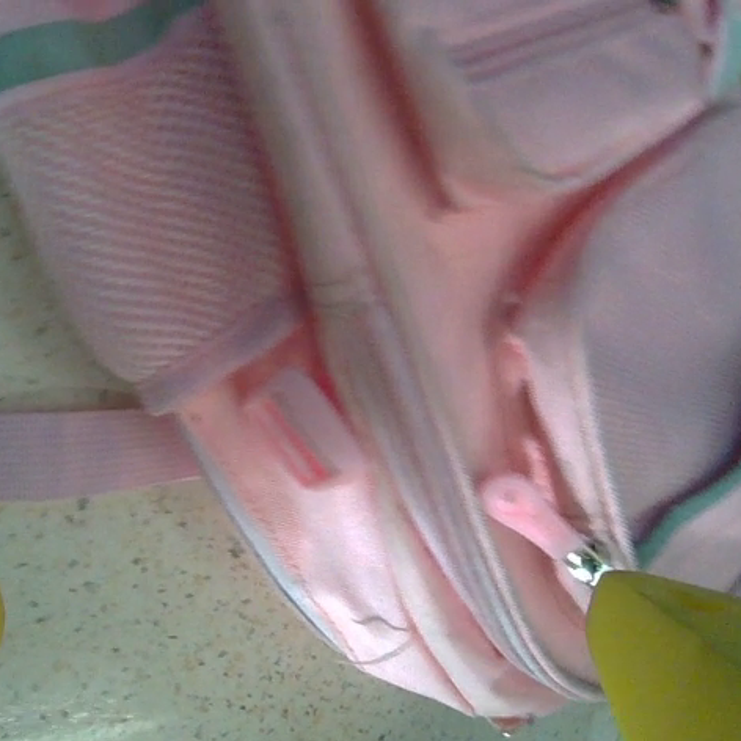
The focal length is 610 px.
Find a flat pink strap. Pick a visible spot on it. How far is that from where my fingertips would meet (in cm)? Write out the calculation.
Where the fingertips would meet: pixel (292, 600), depth ≈ 9.3 cm
Flat pink strap: pixel (18, 456), depth ≈ 17.7 cm
Ahead = object depth - fingertip depth = 17.7 - 9.3 = 8.4 cm
Right of the fingertips ≈ -7.9 cm
Down from the fingertips ≈ -1.1 cm
Distance = sqrt(ahead^2 + right^2 + down^2) = sqrt(8.4^2 + (-7.9)^2 + (-1.1)^2) = 11.6 cm
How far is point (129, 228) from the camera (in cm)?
13.9
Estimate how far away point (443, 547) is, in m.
0.159
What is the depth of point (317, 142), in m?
0.124
